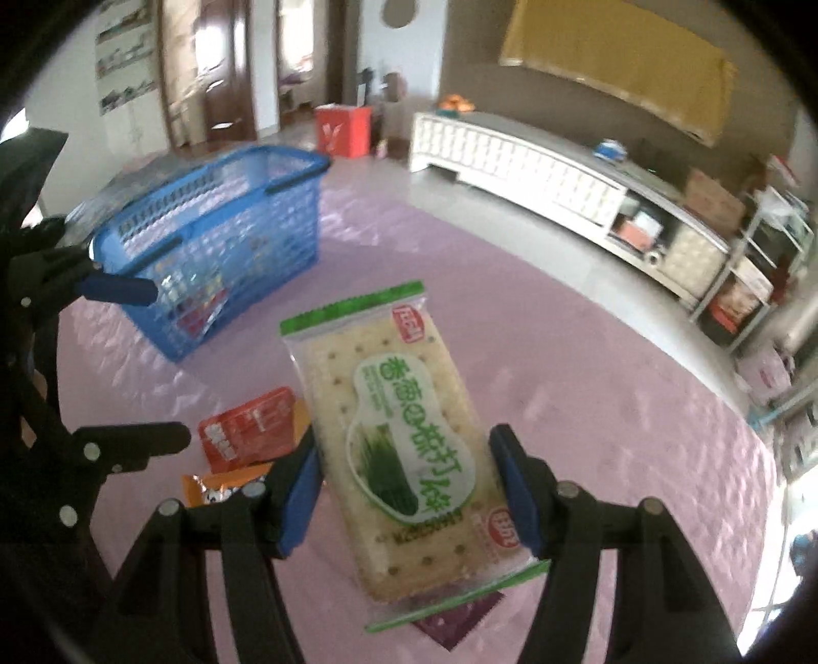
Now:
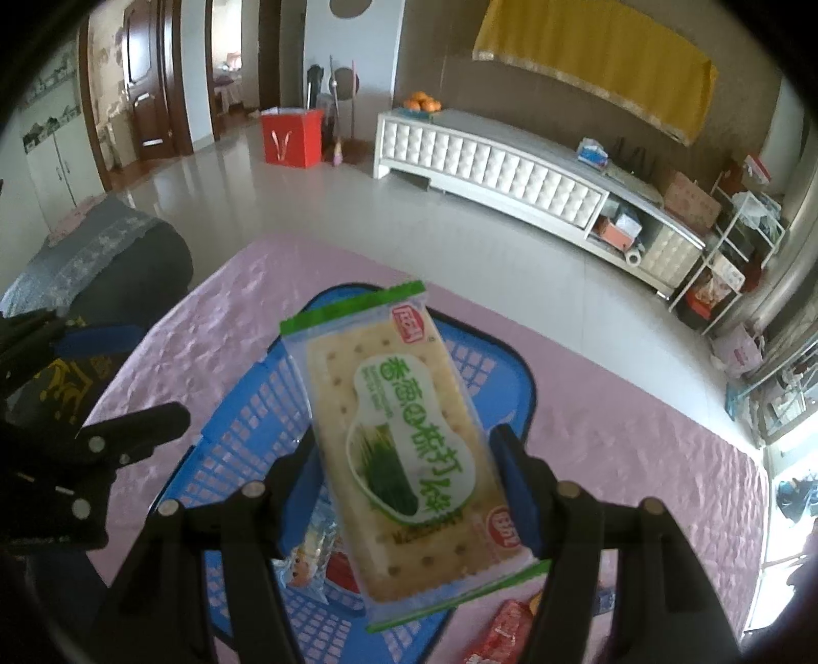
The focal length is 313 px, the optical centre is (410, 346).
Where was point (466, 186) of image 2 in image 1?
[491, 180]
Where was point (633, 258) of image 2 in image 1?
[652, 259]
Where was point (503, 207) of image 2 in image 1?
[525, 202]
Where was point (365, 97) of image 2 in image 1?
[412, 99]
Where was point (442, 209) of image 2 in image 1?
[469, 202]
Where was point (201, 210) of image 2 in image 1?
hidden
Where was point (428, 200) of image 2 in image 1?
[457, 193]
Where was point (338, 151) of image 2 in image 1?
[383, 146]
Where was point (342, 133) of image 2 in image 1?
[390, 131]
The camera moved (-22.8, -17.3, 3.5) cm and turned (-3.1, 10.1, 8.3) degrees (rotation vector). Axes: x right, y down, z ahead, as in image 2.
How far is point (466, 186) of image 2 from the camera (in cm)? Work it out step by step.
In image 1: (491, 180)
Lens distortion: too large to triangulate
Estimated depth ≈ 129.7 cm
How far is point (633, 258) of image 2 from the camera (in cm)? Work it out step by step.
In image 1: (652, 259)
Lens distortion: too large to triangulate
Estimated depth ≈ 116.0 cm
